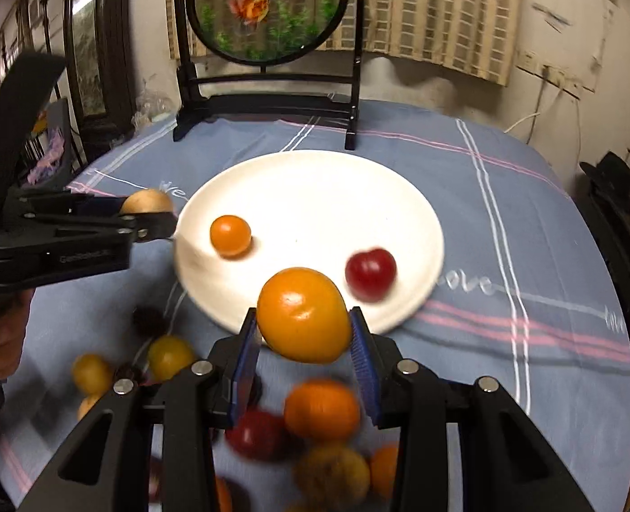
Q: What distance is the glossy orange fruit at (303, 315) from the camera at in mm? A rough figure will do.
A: 103 mm.
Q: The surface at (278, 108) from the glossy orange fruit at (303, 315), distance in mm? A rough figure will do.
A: 470 mm.
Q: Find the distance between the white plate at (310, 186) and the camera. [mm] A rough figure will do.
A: 326 mm.
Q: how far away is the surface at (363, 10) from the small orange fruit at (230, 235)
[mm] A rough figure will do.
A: 403 mm.
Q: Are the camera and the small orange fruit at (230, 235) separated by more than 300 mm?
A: No.
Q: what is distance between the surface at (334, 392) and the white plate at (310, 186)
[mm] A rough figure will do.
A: 244 mm.
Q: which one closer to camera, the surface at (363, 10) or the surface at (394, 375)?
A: The surface at (394, 375).
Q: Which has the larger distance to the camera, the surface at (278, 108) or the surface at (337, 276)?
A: The surface at (278, 108).
